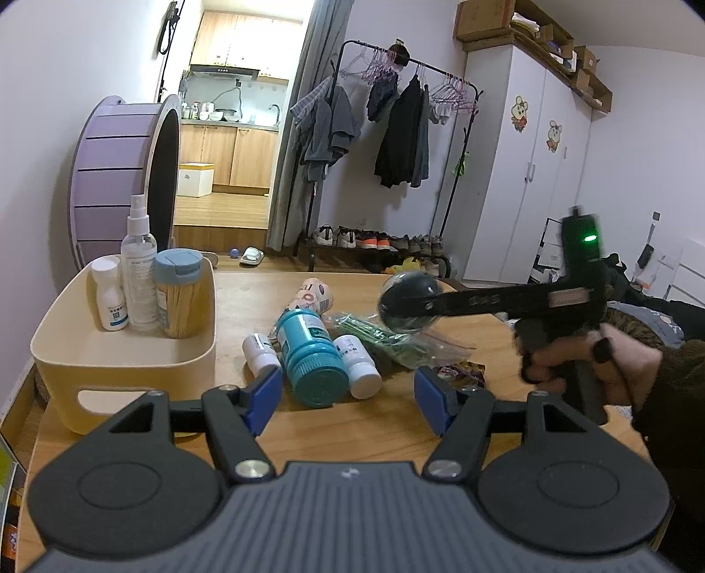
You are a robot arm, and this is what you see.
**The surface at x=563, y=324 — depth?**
0.23 metres.

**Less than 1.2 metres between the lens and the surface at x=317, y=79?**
Nope.

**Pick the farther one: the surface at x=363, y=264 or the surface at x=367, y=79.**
The surface at x=363, y=264.

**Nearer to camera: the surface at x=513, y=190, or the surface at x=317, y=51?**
The surface at x=317, y=51.

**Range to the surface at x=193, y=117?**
2.86 metres.

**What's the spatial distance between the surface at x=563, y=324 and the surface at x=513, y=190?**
2.17 metres.

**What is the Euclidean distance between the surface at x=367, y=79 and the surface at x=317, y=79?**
0.32 metres.

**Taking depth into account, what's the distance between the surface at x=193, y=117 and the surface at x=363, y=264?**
2.53 metres.

